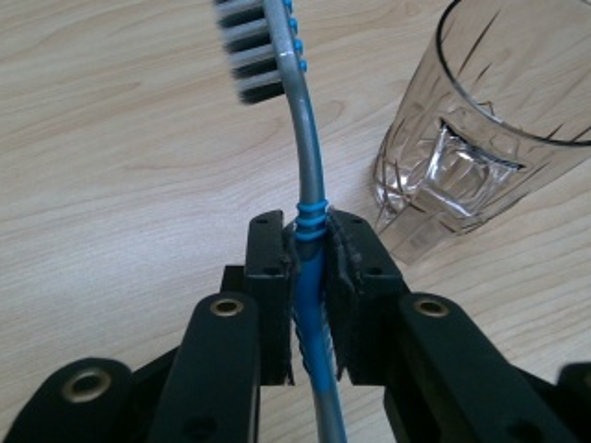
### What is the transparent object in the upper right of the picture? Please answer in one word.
Glass

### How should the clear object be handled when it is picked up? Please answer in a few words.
Grip it gently to avoid breakage.

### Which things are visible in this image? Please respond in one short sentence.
A blue and grey toothbrush held by a black gripper and a clear glass are visible above a light wood-grain surface.

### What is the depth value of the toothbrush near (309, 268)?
about 10.0 cm

